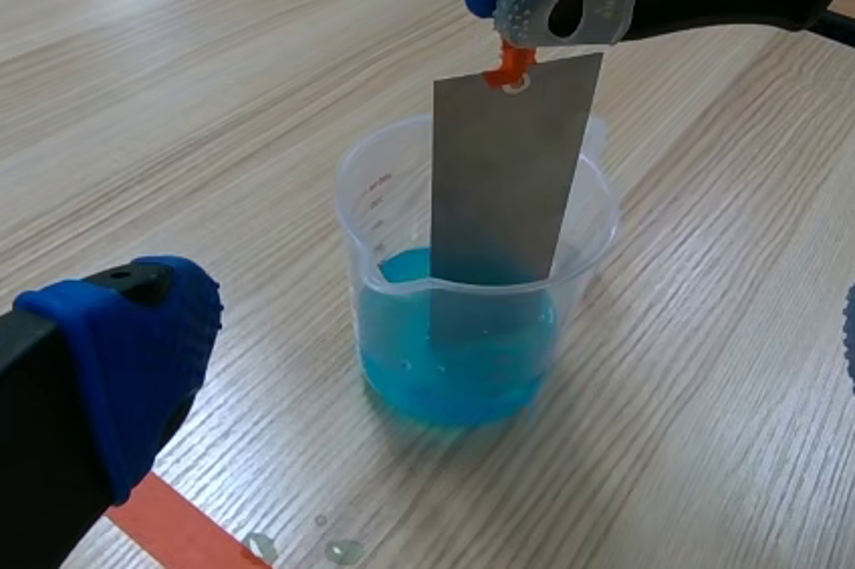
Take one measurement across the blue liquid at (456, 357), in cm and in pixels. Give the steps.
Real size ≈ 6.9 cm
Opposite edges: (362, 356), (552, 360)
Apparent size = √((552 − 362)² + (360 − 356)²) = 190 px
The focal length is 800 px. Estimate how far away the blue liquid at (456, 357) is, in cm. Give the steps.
Depth = focal length × real size / apparent size = 800 × 6.9 / 190 = 29.1 cm
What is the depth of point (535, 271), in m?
0.254
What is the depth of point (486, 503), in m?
0.274
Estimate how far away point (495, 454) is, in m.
0.289
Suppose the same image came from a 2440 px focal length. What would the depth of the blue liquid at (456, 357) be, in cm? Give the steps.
Depth = focal length × real size / apparent size = 2440 × 6.9 / 190 = 88.6 cm
